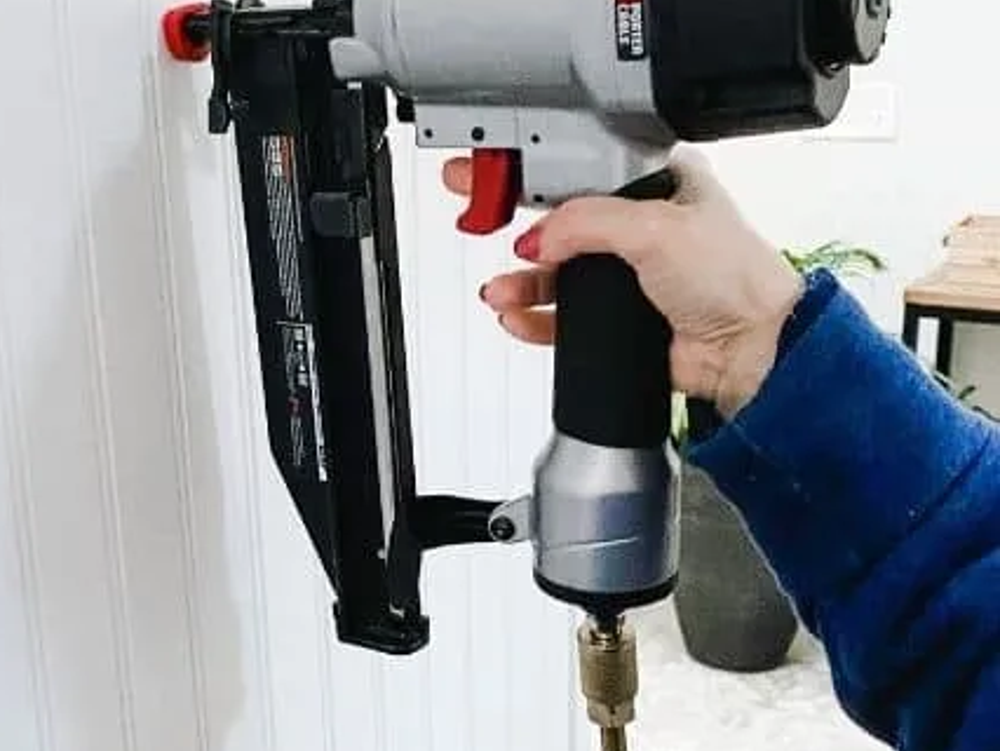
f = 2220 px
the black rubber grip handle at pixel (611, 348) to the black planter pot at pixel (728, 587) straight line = 168.9cm
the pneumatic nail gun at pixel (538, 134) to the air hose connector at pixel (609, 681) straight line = 22.6cm
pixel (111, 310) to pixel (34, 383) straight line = 4.7cm
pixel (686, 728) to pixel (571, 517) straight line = 158.2cm
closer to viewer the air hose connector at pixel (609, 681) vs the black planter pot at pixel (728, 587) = the air hose connector
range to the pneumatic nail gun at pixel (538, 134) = 78.8cm
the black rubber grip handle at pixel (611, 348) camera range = 82.3cm
